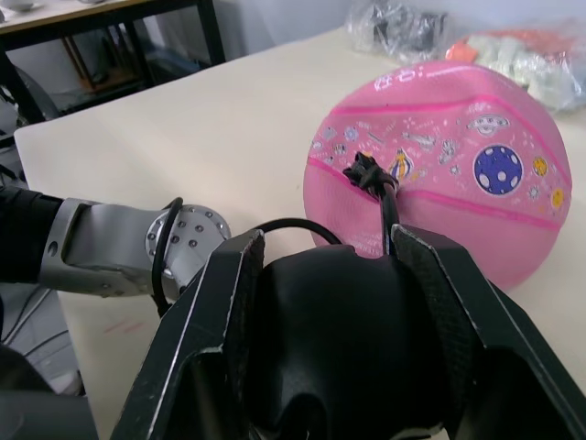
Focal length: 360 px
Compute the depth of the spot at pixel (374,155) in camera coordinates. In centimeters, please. Looks like 25.3 centimetres.
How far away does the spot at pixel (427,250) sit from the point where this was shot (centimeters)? I'd estimate 7.7 centimetres.
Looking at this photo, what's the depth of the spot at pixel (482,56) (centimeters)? The spot at pixel (482,56) sits about 54.5 centimetres away.
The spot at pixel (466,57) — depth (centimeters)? I'd say 57.0 centimetres.
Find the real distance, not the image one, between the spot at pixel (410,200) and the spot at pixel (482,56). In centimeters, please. approx 47.5 centimetres
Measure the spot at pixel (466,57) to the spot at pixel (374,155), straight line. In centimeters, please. They're about 44.1 centimetres apart.
